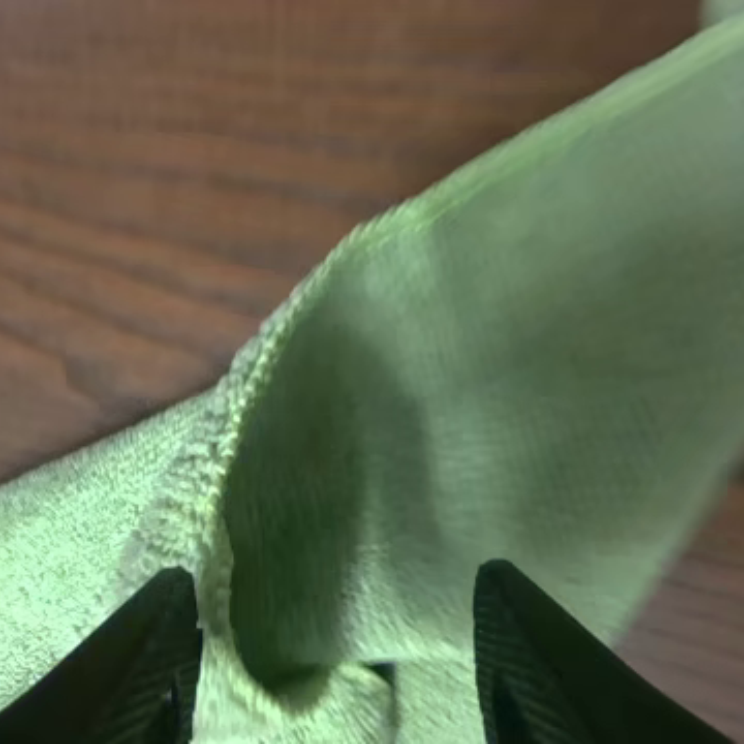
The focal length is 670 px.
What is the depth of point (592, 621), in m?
0.14
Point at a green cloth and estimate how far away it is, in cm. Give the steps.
Position in the image: (507, 389)
Edges: (361, 228), (625, 624)
Apparent size = sqrt((625 - 361)**2 + (624 - 228)**2) = 476 px
Real size ~ 9.7 cm
Depth = focal length * real size / apparent size = 670 * 9.7 / 476 = 13.7 cm
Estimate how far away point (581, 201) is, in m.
0.13
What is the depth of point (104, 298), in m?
0.18
